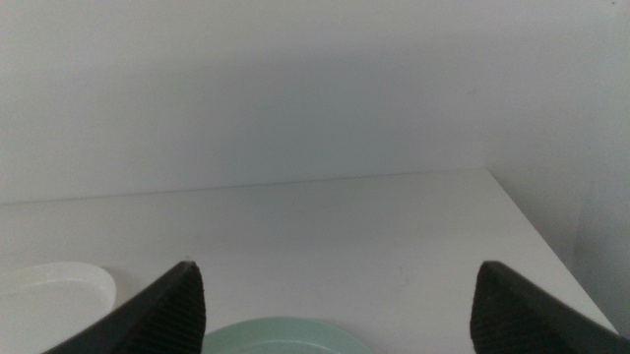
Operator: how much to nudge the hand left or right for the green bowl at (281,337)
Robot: Left by 3.2 cm.
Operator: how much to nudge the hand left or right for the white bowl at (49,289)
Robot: Left by 27.8 cm.
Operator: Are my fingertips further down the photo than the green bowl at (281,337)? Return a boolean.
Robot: False.
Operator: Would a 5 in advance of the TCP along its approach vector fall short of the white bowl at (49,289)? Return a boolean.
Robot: True
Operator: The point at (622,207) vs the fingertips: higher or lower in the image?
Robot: Higher.
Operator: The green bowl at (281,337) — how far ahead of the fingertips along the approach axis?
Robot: 19.0 cm.
